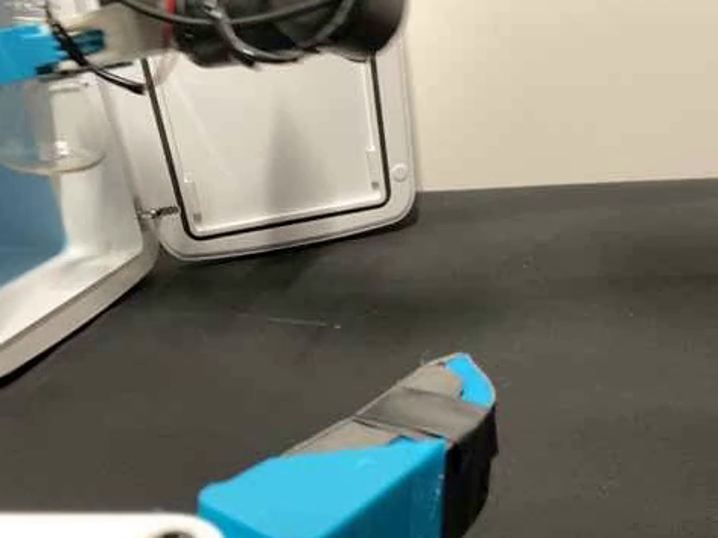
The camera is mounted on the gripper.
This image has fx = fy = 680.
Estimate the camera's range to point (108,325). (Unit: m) 0.573 m
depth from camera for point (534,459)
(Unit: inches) 13.4 in
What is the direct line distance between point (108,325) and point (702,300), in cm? 46.0 cm
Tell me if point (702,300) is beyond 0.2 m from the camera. Yes
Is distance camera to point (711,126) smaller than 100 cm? Yes
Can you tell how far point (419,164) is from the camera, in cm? 81.6 cm
